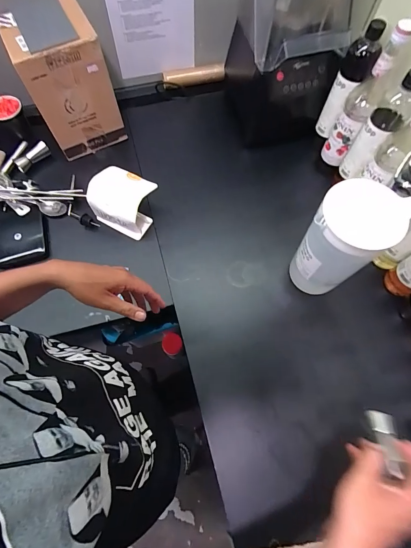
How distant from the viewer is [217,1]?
0.765 meters

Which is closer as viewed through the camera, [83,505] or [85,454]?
[83,505]

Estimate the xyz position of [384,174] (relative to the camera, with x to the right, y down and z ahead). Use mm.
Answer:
(350, -194, 613)

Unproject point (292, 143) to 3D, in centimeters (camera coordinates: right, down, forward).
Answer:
(23.5, -35.1, 84.1)

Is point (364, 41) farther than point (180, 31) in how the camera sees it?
No

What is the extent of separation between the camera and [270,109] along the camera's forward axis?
31.44 inches

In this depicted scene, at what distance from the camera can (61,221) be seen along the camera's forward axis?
72.8cm

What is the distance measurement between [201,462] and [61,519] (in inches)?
49.24

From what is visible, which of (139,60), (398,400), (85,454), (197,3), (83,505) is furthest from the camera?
(139,60)

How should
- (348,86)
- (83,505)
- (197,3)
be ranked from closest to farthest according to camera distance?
(83,505) → (348,86) → (197,3)

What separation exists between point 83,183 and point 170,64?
41.8cm

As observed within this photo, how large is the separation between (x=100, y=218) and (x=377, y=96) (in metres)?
0.641

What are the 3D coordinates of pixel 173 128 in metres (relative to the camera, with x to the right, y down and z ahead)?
(-0.094, -0.421, 0.892)

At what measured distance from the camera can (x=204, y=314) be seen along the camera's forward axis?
660mm

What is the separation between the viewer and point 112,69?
0.851 m

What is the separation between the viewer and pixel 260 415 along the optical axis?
0.564 metres

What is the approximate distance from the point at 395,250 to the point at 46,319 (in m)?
0.721

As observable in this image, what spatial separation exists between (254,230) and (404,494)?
53.5 centimetres

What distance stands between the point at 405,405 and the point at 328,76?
72.9 centimetres

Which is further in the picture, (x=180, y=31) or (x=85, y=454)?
(x=180, y=31)

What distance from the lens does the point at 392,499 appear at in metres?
0.330

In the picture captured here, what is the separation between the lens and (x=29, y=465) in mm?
204

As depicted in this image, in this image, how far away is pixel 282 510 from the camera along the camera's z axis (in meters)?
0.504
